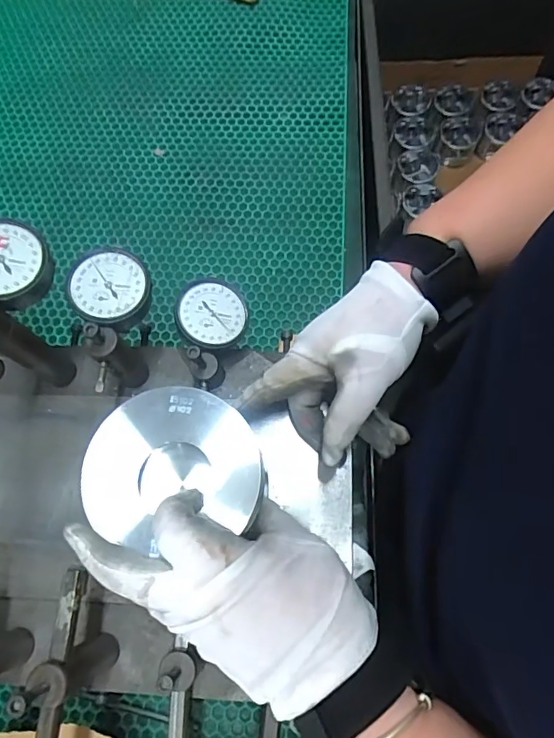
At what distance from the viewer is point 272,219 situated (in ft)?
1.999

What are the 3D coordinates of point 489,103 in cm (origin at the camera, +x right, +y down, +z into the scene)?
(71.2, -88.5, 171.0)

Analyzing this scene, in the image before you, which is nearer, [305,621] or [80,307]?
[305,621]

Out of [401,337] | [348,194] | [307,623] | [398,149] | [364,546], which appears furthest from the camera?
[398,149]

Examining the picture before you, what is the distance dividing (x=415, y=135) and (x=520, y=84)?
1.459 ft

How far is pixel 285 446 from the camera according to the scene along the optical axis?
0.362 meters

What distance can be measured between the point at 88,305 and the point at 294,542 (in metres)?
0.202

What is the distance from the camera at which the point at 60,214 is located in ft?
2.028

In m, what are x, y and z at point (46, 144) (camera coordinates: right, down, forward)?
(-0.308, -0.297, 0.664)

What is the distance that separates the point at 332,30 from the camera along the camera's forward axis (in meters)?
0.784

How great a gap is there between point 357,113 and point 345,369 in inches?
22.92

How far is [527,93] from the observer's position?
1.726 meters

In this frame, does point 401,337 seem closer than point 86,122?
Yes

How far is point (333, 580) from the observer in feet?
0.813

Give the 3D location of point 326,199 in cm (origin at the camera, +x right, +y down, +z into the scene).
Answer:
(6.1, -20.8, 61.9)

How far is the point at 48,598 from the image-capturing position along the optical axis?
33.1cm

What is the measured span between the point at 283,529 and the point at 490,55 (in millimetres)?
2136

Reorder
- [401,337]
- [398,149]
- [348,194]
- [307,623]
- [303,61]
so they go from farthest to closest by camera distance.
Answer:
[398,149] > [303,61] > [348,194] > [401,337] > [307,623]

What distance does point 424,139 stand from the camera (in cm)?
161.3

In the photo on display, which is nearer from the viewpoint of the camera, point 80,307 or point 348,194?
point 80,307

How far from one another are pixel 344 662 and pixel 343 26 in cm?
87.1

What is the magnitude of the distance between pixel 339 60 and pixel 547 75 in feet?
4.571

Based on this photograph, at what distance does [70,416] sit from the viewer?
0.378 m
